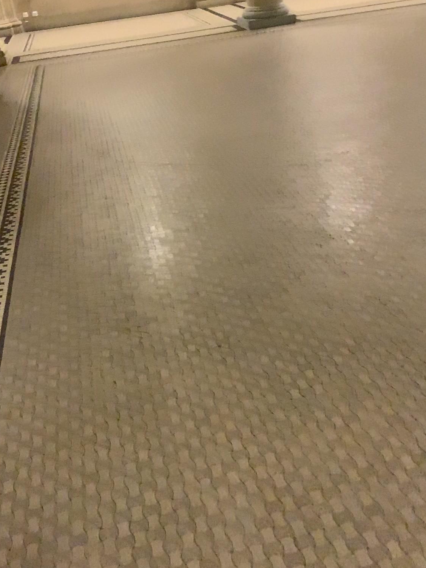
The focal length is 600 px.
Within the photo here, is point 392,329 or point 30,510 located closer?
point 30,510

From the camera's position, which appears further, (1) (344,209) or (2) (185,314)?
(1) (344,209)

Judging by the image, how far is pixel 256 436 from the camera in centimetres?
182

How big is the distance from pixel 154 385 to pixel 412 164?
2285 mm

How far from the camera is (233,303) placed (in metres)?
2.46

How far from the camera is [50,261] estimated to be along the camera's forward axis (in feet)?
9.68

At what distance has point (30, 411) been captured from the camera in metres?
2.01

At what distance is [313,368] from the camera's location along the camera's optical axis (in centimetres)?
207

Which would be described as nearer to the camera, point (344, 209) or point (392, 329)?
point (392, 329)

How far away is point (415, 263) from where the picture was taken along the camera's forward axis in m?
2.58

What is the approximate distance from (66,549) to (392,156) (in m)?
3.00

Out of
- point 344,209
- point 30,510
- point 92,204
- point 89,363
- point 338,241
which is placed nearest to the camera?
point 30,510

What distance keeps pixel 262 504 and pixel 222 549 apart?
0.17 m

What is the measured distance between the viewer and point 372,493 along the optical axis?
1.61 m

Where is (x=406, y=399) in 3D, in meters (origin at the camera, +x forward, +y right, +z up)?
(1.89, 0.60, -0.36)

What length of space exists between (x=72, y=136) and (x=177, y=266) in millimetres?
2504

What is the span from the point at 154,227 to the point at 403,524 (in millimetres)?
2031

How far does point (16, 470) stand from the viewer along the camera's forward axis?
70.4 inches

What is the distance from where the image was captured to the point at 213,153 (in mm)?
4105

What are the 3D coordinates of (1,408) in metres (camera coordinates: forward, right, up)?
(2.04, -0.72, -0.42)

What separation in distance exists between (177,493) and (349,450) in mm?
503

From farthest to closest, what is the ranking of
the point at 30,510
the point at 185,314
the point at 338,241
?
the point at 338,241, the point at 185,314, the point at 30,510

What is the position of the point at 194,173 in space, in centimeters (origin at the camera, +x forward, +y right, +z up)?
(381, -12, 71)
